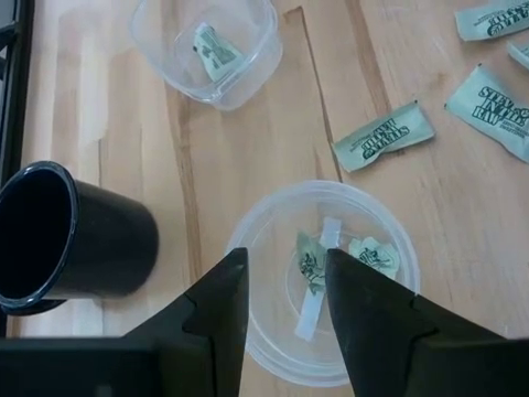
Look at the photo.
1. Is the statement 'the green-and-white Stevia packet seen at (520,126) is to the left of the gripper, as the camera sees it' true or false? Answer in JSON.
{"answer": "false"}
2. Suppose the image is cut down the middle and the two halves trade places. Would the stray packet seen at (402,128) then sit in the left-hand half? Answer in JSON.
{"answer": "yes"}
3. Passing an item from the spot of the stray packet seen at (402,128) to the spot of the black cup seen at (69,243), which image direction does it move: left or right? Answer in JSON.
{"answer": "left"}
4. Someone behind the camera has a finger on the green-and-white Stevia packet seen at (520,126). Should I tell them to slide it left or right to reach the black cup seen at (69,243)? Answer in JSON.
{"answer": "left"}
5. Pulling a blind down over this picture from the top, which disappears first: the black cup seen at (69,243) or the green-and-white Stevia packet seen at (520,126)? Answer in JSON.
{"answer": "the green-and-white Stevia packet"}
